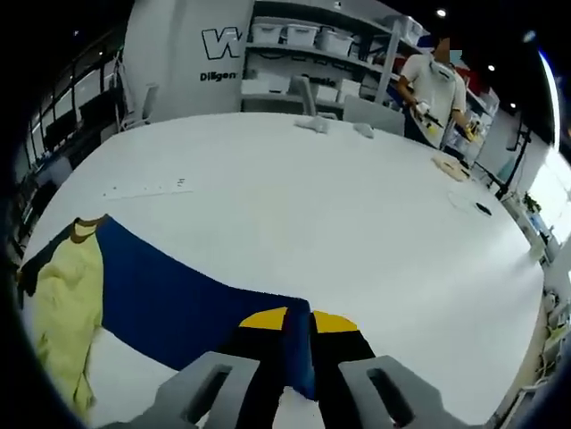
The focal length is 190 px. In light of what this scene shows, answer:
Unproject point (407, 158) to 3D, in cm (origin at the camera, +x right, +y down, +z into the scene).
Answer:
(43.6, -25.6, 61.5)

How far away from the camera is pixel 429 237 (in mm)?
306

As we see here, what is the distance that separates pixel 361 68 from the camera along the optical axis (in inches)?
70.27

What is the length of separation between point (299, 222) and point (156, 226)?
0.23 m

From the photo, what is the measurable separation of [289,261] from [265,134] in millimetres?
455

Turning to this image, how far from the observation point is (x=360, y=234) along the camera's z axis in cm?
28.5

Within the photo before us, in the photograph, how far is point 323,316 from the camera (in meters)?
0.10

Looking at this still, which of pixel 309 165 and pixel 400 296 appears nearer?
pixel 400 296

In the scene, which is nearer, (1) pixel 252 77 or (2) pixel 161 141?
(2) pixel 161 141

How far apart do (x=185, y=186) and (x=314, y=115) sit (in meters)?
0.99

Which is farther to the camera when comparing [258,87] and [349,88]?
[349,88]

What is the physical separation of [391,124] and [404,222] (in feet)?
2.94

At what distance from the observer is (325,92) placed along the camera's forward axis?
1654 mm

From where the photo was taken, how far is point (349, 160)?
478mm

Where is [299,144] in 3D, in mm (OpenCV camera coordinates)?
(10, -228, 507)

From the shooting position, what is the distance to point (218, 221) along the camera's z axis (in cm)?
26.4

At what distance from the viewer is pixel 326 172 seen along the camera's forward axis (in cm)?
40.8
